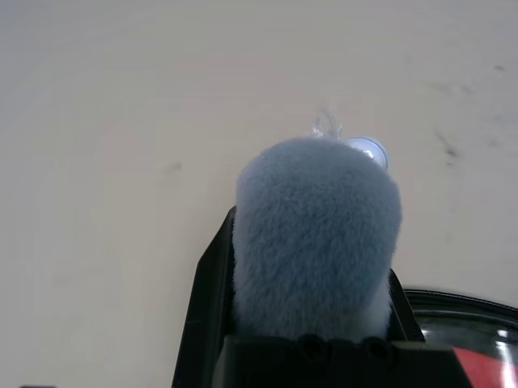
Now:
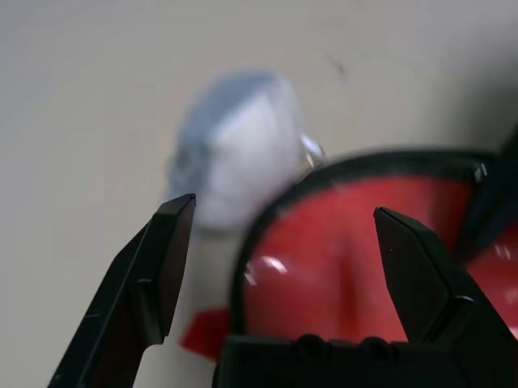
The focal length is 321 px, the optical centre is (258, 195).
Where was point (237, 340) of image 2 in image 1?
on the gripper
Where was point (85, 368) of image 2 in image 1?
on the gripper
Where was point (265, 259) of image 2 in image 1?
out of view
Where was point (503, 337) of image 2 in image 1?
on the gripper
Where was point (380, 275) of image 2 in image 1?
out of view
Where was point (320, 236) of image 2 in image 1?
out of view
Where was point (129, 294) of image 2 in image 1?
on the gripper
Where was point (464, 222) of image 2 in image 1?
out of view
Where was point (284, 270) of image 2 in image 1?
out of view
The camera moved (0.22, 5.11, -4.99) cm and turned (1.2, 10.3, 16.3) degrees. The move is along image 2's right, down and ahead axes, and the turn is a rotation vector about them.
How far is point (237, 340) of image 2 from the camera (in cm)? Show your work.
Same point in image 1: it moves with the camera, so can't triangulate
Depth ≈ 6.2 cm
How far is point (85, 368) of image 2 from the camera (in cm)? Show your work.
Same point in image 1: it moves with the camera, so can't triangulate
Depth ≈ 5.8 cm
